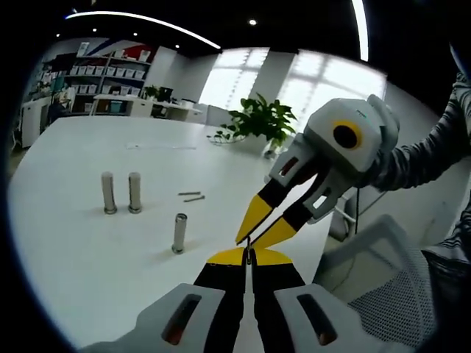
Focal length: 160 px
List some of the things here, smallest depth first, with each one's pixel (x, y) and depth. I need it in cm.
metal cylinder: [177, 246]; 18.0 cm
metal cylinder: [135, 207]; 20.4 cm
green potted plant: [262, 121]; 84.7 cm
green potted plant: [150, 93]; 236.5 cm
white plastic bin: [139, 74]; 301.3 cm

